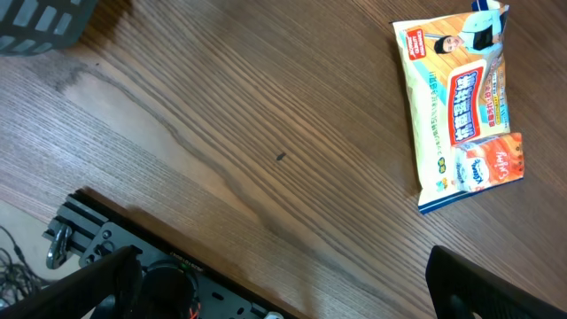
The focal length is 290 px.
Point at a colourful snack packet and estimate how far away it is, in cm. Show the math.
Pixel: (489, 158)
Edges: (455, 169), (523, 157)
Size in the image = √((523 - 455)² + (169 - 157)²) = 69 px
True size ≈ 7.4 cm
Depth = focal length · true size / size in the image = 290 · 7.4 / 69 = 31.1 cm
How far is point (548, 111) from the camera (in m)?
0.363
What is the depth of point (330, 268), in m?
0.382
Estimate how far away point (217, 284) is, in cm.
33.9
